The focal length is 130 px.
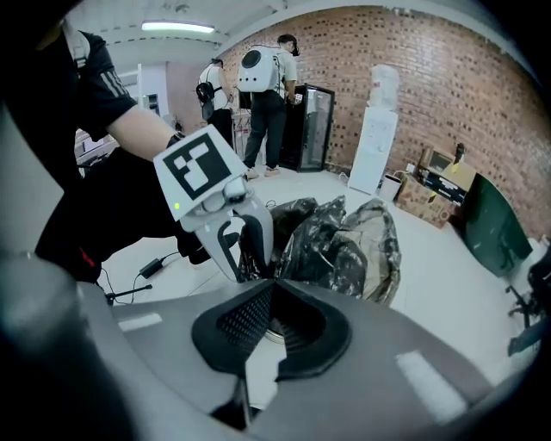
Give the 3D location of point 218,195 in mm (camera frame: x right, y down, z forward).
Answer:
(-67, -23, 140)

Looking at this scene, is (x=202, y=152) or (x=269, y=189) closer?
(x=202, y=152)

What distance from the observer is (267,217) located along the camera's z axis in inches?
7.23

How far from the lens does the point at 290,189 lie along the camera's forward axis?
1.218 meters

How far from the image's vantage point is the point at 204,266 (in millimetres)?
554

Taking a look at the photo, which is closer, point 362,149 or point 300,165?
point 362,149

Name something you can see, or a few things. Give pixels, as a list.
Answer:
- wastebasket (273,329)

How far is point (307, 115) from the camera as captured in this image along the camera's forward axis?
1.268 metres

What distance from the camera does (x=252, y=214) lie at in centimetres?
17.4

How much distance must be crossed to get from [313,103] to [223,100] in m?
1.372

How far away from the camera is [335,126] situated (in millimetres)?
1414

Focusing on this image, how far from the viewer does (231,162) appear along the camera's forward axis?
0.127 meters

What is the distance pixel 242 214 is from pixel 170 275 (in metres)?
0.635

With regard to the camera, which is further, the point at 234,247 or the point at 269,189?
the point at 269,189

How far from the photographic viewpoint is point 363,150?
3.458 feet

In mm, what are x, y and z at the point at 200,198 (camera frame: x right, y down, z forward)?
(-77, -17, 118)

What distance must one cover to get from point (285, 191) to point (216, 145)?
1.094 m

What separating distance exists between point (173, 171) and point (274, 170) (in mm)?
1520
